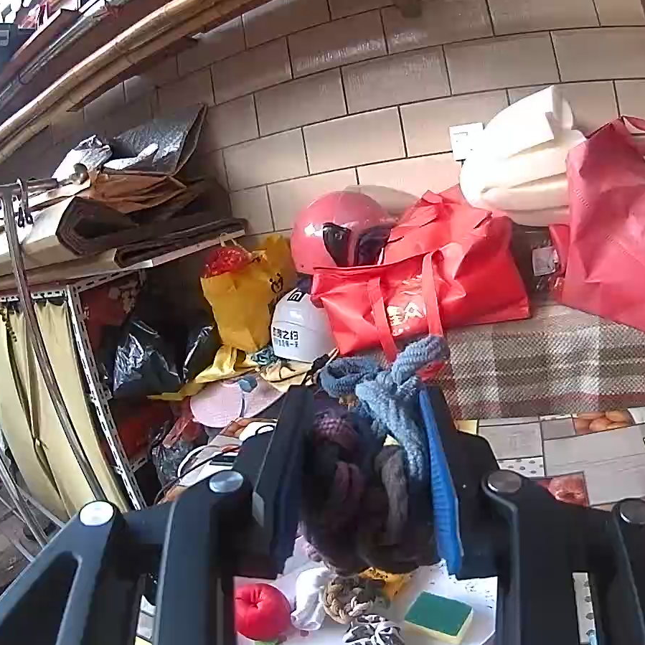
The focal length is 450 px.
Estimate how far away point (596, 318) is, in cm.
71.0
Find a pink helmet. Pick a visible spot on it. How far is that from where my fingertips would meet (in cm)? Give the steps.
Where the fingertips would meet: at (369, 406), depth ≈ 12.9 cm
Pink helmet: at (344, 229), depth ≈ 94.2 cm
Ahead = object depth - fingertip depth = 94.2 - 12.9 = 81.3 cm
Right of the fingertips ≈ -4.7 cm
Down from the fingertips ≈ -15.2 cm
Distance = √(ahead² + right² + down²) = √(81.3² + (-4.7)² + (-15.2)²) = 82.8 cm
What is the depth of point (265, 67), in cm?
113.1
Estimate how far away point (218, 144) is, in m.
1.238
